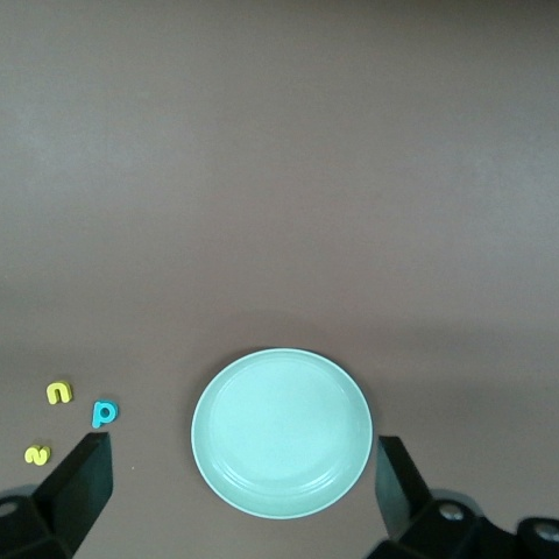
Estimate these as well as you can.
Prompt: Let's figure out how wide the blue plate is. Report lengths in centimeters. Number only.
Response: 19.7

Prompt: What depth does the camera see the blue plate at (centimeters)? Number only.
Response: 51.4

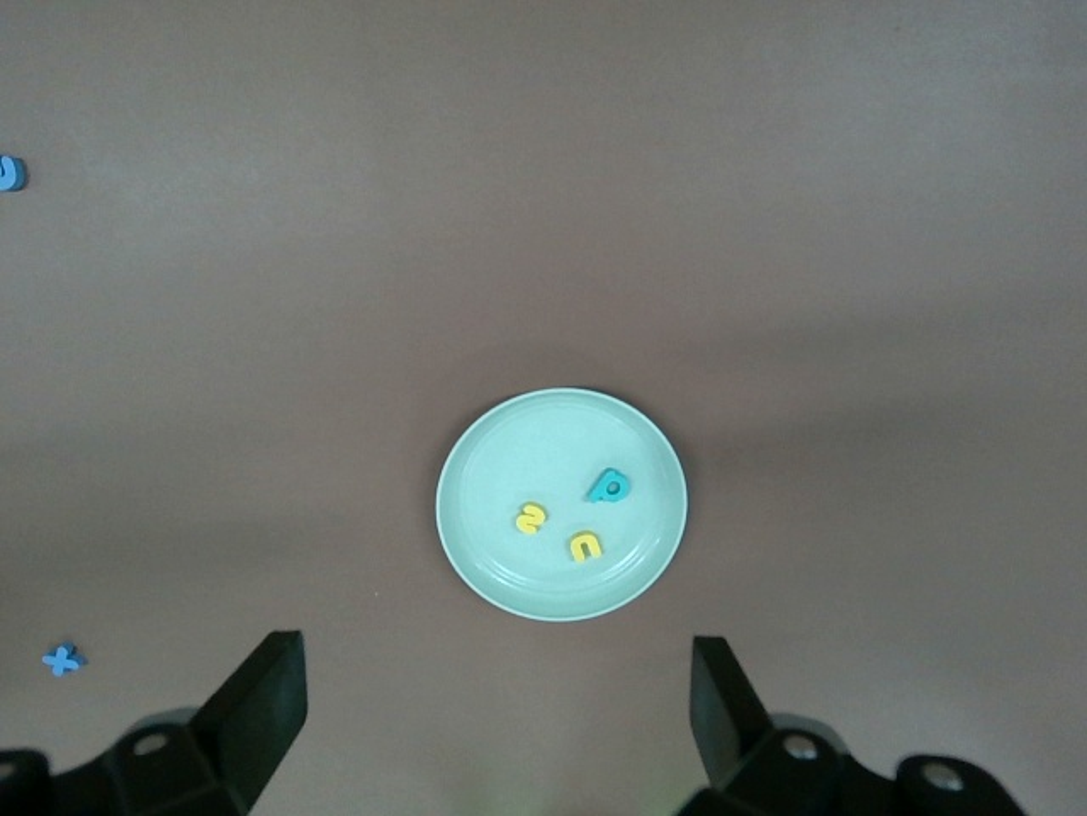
Prompt: What depth does the camera see the blue plate at (centimeters)? Number only.
Response: 53.7

